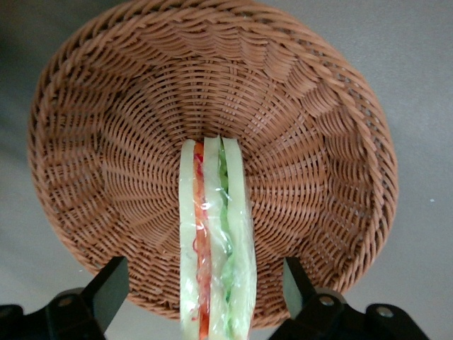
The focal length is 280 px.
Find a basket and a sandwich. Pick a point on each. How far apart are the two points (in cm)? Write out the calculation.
Basket: pixel (127, 142), depth ≈ 24.9 cm
Sandwich: pixel (212, 248), depth ≈ 19.1 cm
Offset in the image plane ≈ 11.4 cm
Depth offset = 24.9 - 19.1 = 5.8 cm
Total distance = √(offset in the image plane² + depth offset²) = √(11.4² + 5.8²) = 12.8 cm
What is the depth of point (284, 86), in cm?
21.1
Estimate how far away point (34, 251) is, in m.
0.36
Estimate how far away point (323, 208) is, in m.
0.25
